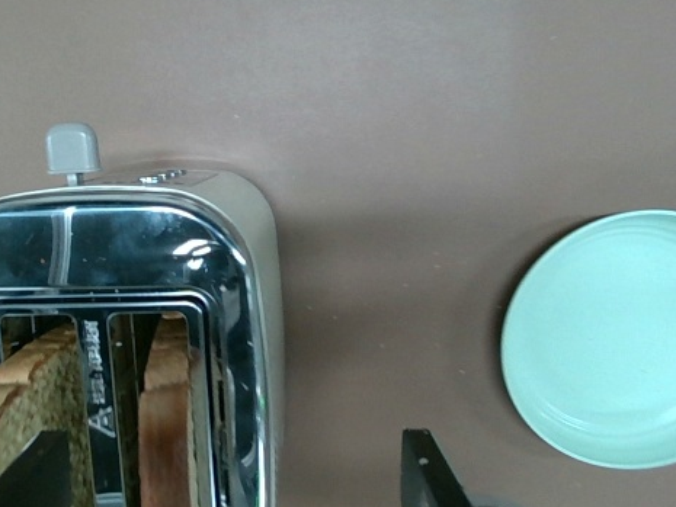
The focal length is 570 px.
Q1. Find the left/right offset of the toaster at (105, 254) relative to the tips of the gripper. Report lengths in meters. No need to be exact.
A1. Left: 0.06 meters.

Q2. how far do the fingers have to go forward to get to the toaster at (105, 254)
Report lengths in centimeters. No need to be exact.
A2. 9 centimeters.

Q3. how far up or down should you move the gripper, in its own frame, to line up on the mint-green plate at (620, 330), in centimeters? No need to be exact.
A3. Down: 4 centimeters.

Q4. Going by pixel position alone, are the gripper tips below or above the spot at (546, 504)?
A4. Above.

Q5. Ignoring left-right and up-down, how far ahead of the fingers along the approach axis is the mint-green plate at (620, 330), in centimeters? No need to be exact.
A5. 26 centimeters.

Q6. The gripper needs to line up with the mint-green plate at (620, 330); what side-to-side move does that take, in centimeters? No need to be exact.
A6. Right: 27 centimeters.

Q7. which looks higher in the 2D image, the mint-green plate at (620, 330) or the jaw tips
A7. The mint-green plate at (620, 330).

